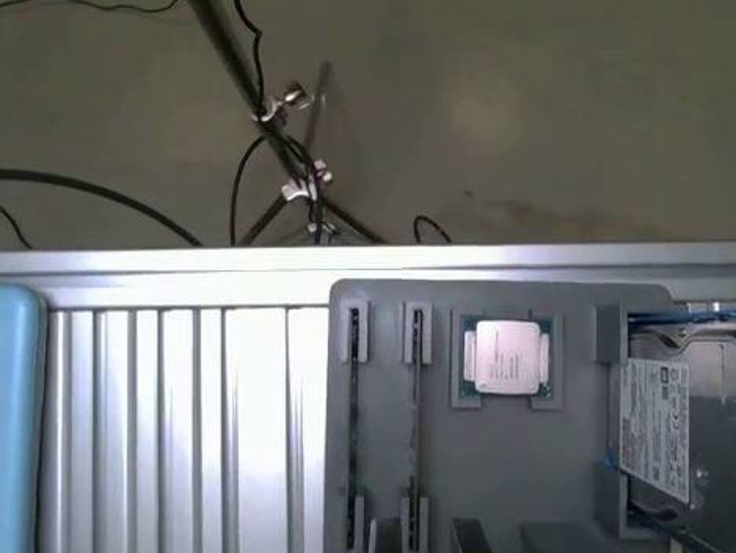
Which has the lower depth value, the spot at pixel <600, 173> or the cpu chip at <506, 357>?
The cpu chip at <506, 357>
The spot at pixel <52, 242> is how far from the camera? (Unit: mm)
1230 mm
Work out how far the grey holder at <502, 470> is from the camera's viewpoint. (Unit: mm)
362 mm
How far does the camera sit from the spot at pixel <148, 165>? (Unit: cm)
124.8 cm
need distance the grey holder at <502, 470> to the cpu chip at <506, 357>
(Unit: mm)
69 mm
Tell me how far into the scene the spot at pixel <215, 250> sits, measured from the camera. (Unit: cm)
38.5 cm
